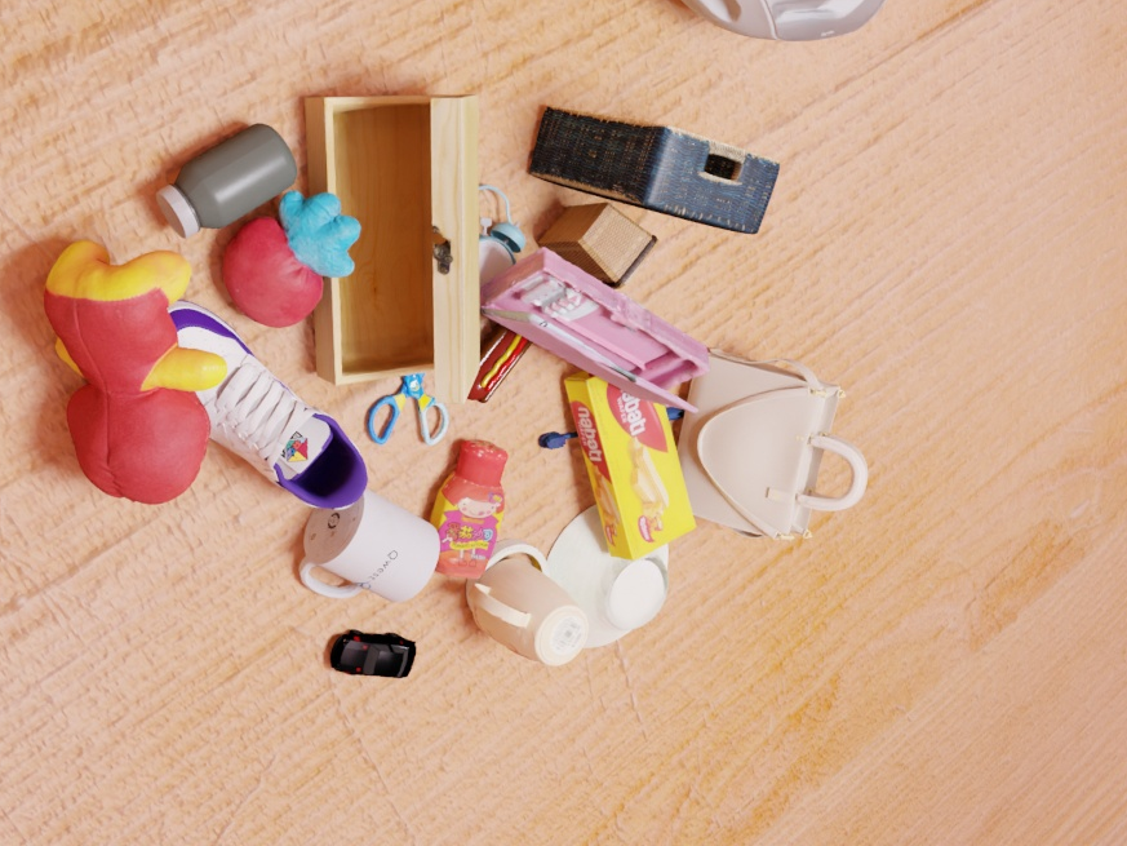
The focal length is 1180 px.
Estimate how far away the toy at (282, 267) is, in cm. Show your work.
Opposite edges: (233, 305), (340, 201)
True span: about 12.5 cm
Apparent span = sqrt((340 - 233)^2 + (305 - 201)^2) = 149 px
Depth = focal length * true span / apparent span = 1180 * 12.5 / 149 = 99.0 cm
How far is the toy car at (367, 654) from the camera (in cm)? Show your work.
Opposite edges: (329, 650), (415, 658)
True span: about 8.5 cm
Apparent span = sqrt((415 - 329)^2 + (658 - 650)^2) = 86 px
Depth = focal length * true span / apparent span = 1180 * 8.5 / 86 = 116.6 cm
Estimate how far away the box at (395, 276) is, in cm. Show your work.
Opposite edges: (439, 95), (443, 403)
True span: about 26.7 cm
Apparent span = sqrt((443 - 439)^2 + (403 - 95)^2) = 308 px
Depth = focal length * true span / apparent span = 1180 * 26.7 / 308 = 102.3 cm
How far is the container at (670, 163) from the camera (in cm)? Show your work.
Opposite edges: (535, 134), (771, 196)
True span: about 22.5 cm
Apparent span = sqrt((771 - 535)^2 + (196 - 134)^2) = 244 px
Depth = focal length * true span / apparent span = 1180 * 22.5 / 244 = 108.8 cm
